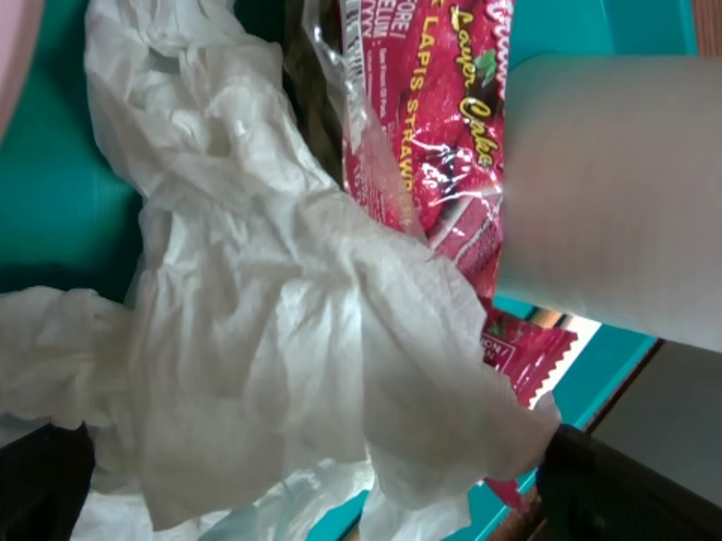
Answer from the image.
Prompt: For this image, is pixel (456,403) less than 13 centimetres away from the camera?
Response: Yes.

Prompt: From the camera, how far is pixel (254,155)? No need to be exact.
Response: 8 centimetres.

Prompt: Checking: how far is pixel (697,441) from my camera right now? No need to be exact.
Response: 21 centimetres.

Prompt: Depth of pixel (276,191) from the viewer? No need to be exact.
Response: 8 centimetres.

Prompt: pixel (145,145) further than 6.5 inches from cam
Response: No.

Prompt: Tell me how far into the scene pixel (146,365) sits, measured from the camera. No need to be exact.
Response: 8 centimetres.

